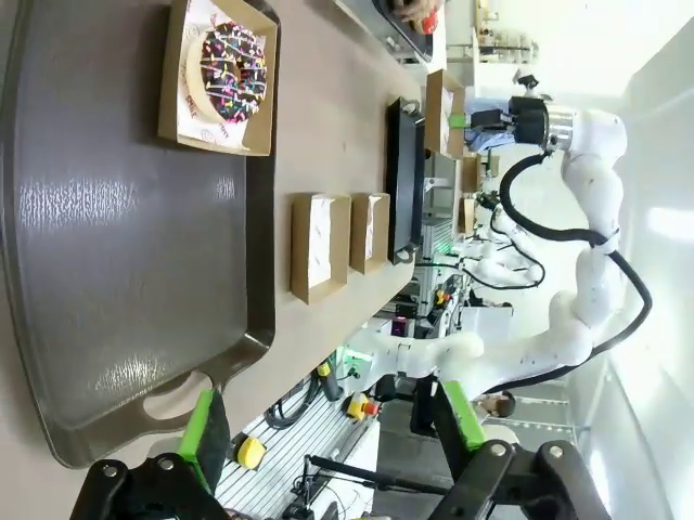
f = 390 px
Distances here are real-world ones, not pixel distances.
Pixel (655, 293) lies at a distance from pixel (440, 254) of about two hundred fourteen centimetres.
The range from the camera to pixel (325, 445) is one hundred nine centimetres.
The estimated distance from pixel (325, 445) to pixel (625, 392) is three hundred thirty-four centimetres.
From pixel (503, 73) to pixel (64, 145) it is four hundred fifty-five centimetres.
